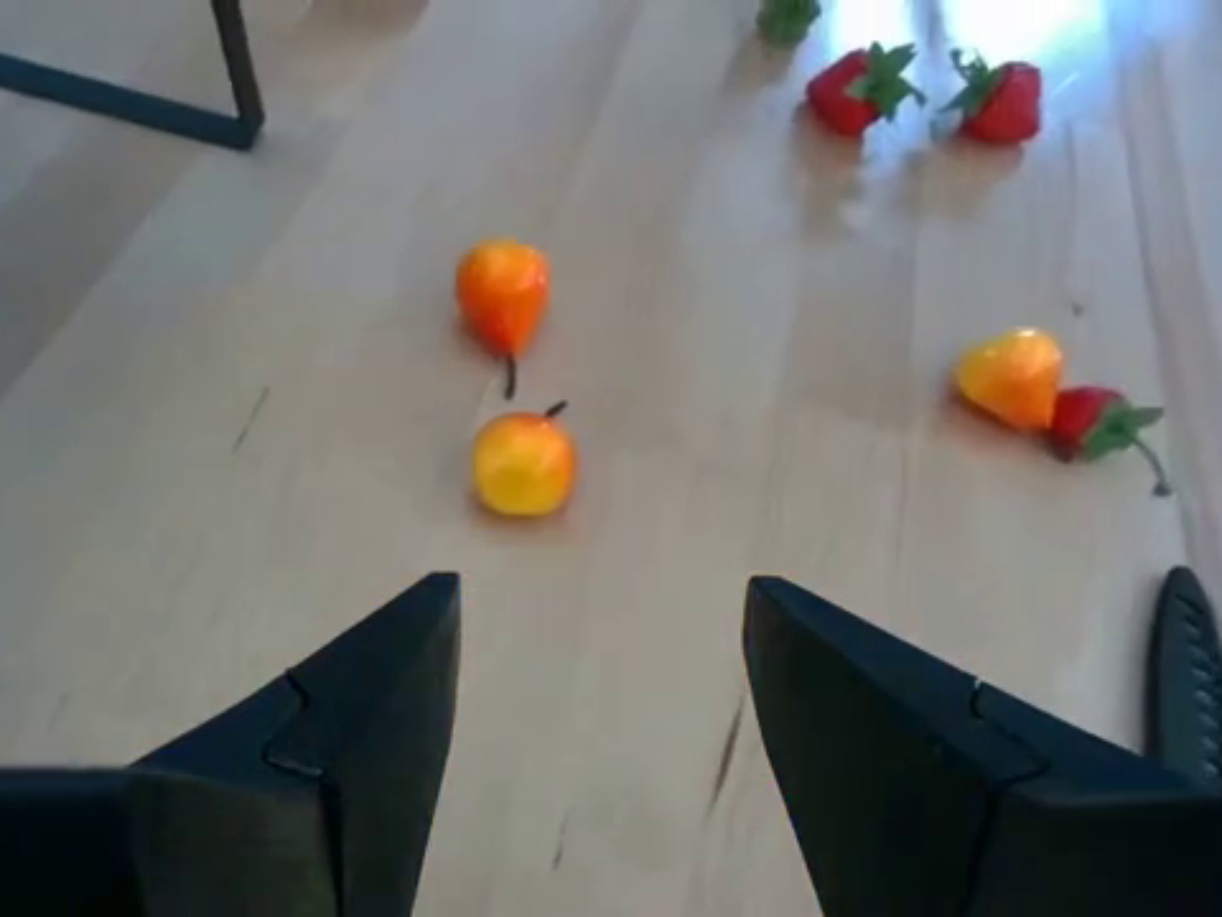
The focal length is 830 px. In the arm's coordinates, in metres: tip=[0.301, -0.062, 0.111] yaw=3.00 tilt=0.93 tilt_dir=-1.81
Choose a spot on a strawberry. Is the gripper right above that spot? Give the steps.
Strawberry: pixel (859, 90)
Going straight down, the gripper lands at: (502, 799)
Gap right in the image ≈ 0.141 m
Gap up in the image ≈ 0.276 m
Image right, in the arm's axes = (cos(yaw), sin(yaw)) = (cos(3.00), sin(3.00)) = (-0.990, 0.141)
Image up, in the arm's axes = (-sin(yaw), cos(yaw)) = (-0.141, -0.990)
Move = gap right × image right + gap up × image up = 0.141 × (-0.990, 0.141) + 0.276 × (-0.141, -0.990) = (-0.179, -0.253) m
Target = tip + move = (0.301, -0.062) + (-0.179, -0.253) = (0.122, -0.315) m
Distance to move = √((-0.179)² + (-0.253)²) = 0.310 m
Lined up (within 0.02 m)? 0.310 ≥ 0.02, so no
